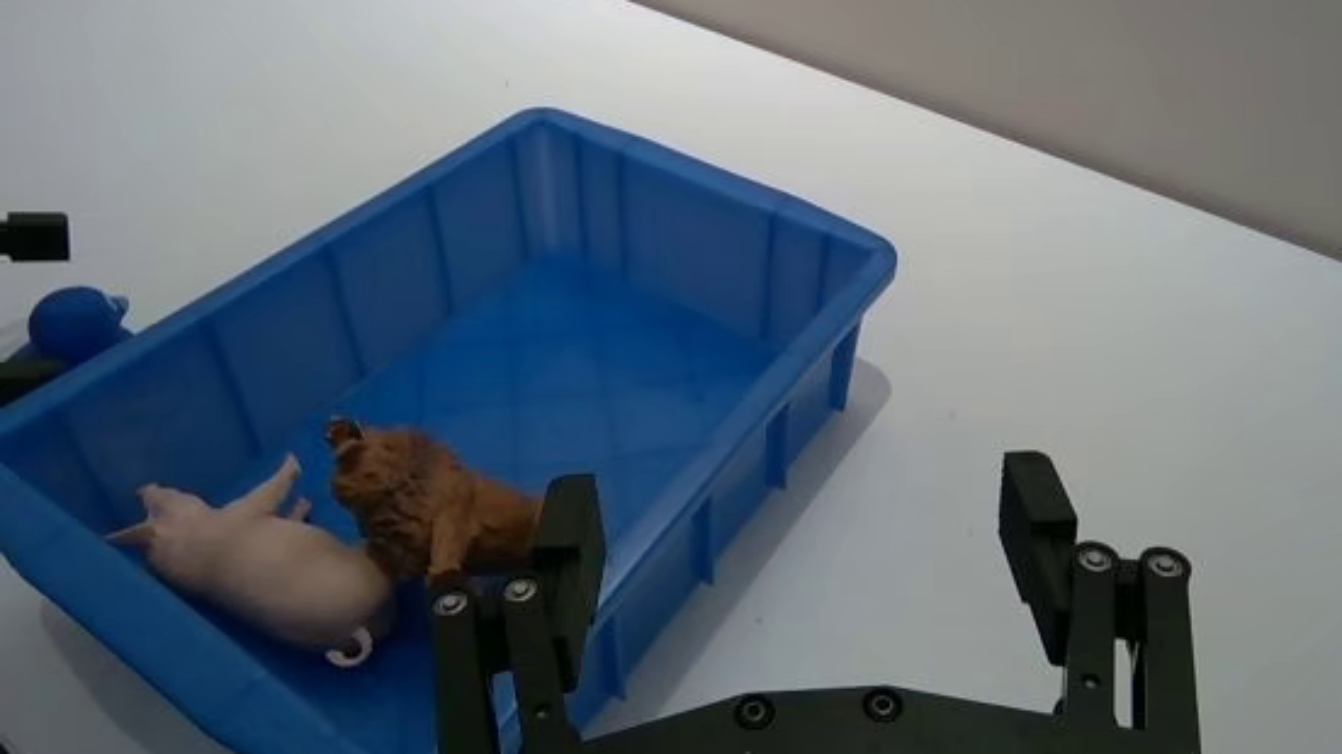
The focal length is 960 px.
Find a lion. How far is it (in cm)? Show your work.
Pixel: (426, 502)
Edges: (418, 576), (439, 442)
Apparent size = √((439 - 418)² + (576 - 442)²) = 136 px
Real size ≈ 3.9 cm
Distance from the camera = focal length · real size / apparent size = 960 · 3.9 / 136 = 27.5 cm
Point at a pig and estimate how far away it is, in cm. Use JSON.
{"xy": [256, 560], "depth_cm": 27.8}
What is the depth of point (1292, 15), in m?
0.461
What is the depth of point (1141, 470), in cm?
37.6
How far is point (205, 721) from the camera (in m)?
0.204
